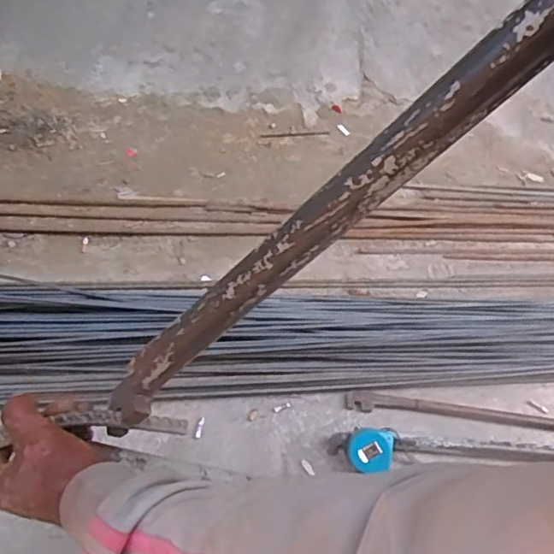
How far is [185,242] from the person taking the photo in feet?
4.313

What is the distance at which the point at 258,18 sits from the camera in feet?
5.774

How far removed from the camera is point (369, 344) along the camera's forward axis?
1.162m

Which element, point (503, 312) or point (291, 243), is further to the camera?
point (503, 312)

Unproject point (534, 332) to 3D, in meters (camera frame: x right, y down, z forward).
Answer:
(0.542, 0.116, 1.220)

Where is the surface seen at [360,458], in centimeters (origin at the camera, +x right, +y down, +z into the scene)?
(14.2, 31.0, 98.9)

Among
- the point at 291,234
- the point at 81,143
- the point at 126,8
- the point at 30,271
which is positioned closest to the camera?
the point at 291,234

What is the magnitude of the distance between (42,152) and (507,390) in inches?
47.61

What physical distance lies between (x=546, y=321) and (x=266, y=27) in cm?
116.8

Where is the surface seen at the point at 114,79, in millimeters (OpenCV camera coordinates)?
(-451, -548, 1612)

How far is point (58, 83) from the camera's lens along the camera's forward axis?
1.575 metres

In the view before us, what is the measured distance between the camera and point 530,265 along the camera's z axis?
1.397 meters

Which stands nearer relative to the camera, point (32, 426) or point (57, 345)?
point (32, 426)

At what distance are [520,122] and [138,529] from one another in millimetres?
1800

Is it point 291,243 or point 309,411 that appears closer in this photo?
point 291,243

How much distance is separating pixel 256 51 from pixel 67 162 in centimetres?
67.3

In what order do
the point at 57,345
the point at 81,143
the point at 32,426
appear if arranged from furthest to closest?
1. the point at 81,143
2. the point at 57,345
3. the point at 32,426

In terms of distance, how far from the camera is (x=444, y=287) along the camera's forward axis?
1.328 m

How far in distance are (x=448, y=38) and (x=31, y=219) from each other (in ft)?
4.854

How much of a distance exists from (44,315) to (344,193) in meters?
0.927

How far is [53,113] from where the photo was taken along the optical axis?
152.7 centimetres

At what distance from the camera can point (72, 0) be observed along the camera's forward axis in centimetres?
166.1

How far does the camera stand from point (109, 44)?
64.68 inches
